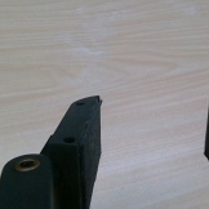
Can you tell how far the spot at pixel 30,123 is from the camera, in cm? 22.4 centimeters
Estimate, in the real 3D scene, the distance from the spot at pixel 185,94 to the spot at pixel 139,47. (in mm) 78 millimeters
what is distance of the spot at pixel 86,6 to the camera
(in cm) 34.7 centimeters
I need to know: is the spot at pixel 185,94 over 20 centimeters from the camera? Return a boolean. True
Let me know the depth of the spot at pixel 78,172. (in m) 0.081 meters
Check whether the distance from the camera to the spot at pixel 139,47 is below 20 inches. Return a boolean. True
